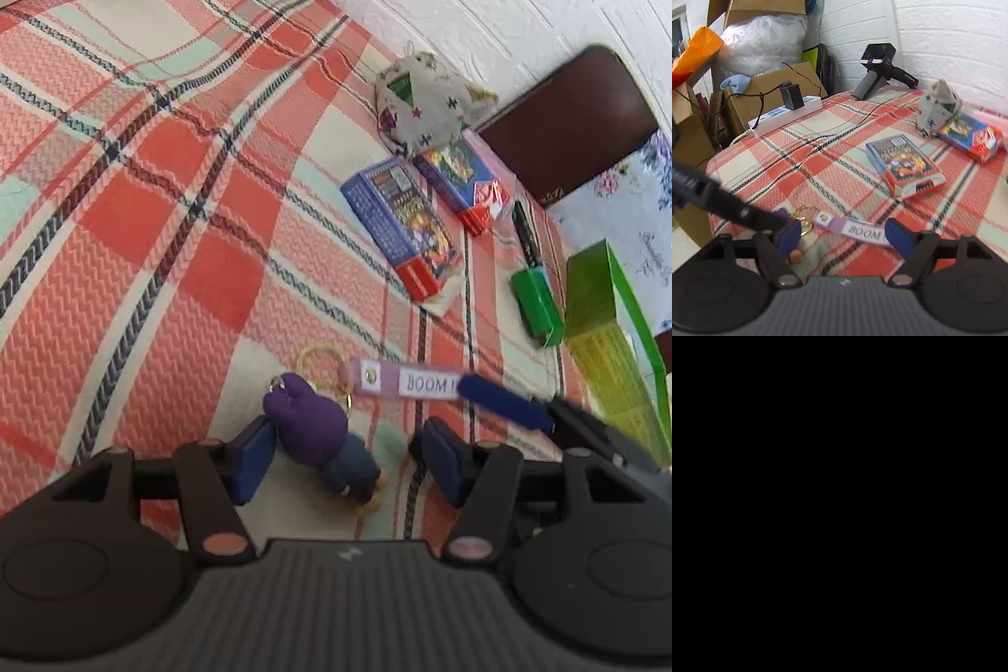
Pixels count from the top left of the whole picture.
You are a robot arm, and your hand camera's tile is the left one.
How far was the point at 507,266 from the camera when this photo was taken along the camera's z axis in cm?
36.8

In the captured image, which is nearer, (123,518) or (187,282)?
(123,518)

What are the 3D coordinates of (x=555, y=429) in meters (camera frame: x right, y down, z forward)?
(0.123, 0.053, 0.207)

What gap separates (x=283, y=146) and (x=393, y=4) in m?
0.378

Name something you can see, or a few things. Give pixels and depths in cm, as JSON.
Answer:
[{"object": "small green box", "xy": [537, 301], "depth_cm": 32.8}, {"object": "large green box", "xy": [617, 336], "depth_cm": 35.8}, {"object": "purple figure keychain", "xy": [316, 431], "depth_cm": 13.1}, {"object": "black marker", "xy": [526, 234], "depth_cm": 41.3}, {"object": "patterned pouch", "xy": [422, 101], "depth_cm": 27.6}]

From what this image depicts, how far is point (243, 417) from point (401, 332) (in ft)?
0.366

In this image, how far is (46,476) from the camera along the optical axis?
3.95 inches

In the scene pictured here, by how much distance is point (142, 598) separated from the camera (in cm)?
4.7

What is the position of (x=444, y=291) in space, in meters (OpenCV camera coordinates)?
(0.067, -0.027, 0.249)

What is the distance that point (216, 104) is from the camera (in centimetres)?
20.1

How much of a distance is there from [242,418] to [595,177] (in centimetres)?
62.2

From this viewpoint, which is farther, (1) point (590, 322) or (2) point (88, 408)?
(1) point (590, 322)

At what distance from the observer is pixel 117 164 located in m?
0.148

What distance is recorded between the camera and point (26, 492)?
0.311ft

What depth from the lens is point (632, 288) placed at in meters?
0.659

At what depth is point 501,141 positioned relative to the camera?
519 mm

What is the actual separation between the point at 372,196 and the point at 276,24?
0.201m
